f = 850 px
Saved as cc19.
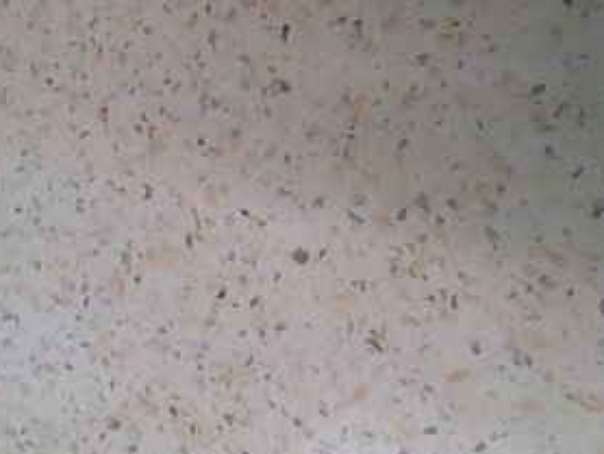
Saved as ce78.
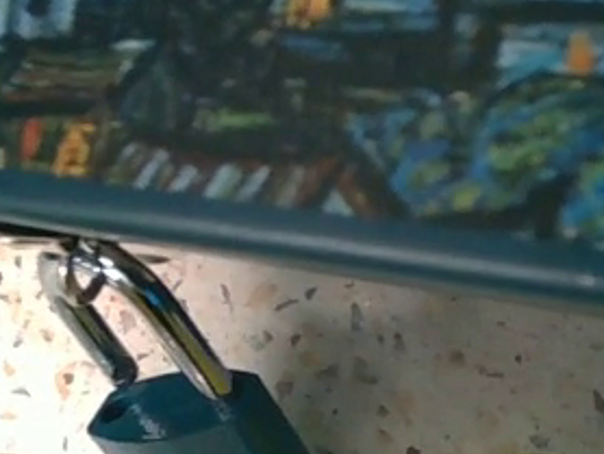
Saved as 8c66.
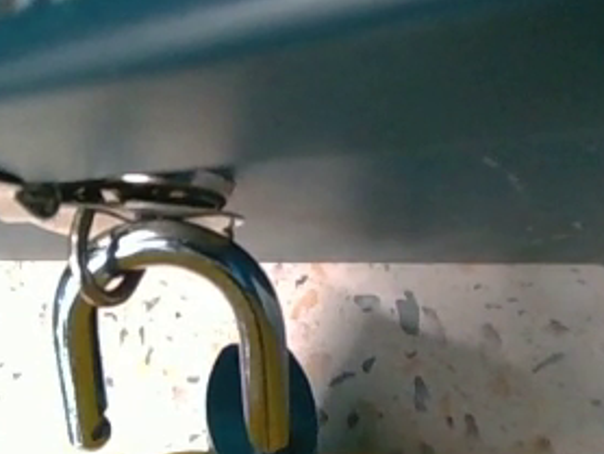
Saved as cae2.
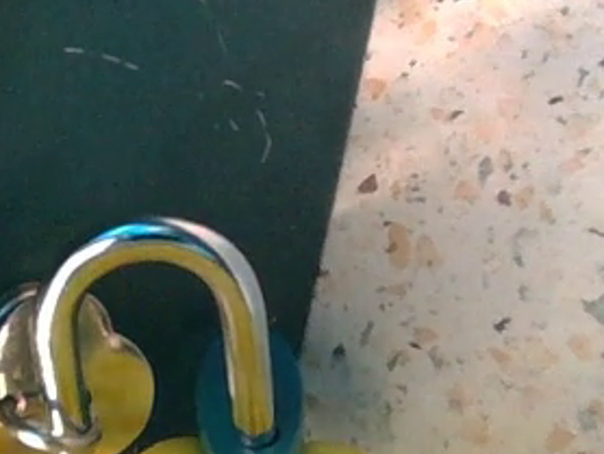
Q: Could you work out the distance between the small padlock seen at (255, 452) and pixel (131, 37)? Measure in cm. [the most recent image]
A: about 4.2 centimeters
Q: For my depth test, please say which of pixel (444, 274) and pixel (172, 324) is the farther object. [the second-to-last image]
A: pixel (172, 324)
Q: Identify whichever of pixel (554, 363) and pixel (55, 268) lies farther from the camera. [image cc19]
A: pixel (55, 268)
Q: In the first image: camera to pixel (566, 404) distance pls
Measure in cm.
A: about 15.3 centimeters
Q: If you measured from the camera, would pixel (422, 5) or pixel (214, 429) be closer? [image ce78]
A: pixel (422, 5)
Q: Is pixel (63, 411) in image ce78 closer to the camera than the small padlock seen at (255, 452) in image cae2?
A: nope
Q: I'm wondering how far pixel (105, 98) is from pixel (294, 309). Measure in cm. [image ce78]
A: about 7.7 centimeters
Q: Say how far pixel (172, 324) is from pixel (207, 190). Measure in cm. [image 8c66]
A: about 5.7 centimeters
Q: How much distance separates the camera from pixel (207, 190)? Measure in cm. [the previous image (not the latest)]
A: about 7.2 centimeters
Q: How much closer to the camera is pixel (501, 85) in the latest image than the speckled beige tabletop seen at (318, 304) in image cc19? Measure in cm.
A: 8.4 centimeters
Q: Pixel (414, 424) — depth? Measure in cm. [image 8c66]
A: about 10.1 centimeters
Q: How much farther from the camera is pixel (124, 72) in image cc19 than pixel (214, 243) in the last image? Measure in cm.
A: 13.3 centimeters
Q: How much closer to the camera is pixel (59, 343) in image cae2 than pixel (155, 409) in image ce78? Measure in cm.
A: 2.4 centimeters
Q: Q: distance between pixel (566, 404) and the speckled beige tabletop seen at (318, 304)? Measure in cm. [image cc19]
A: about 5.3 centimeters
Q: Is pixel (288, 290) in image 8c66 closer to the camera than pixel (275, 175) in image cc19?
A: yep
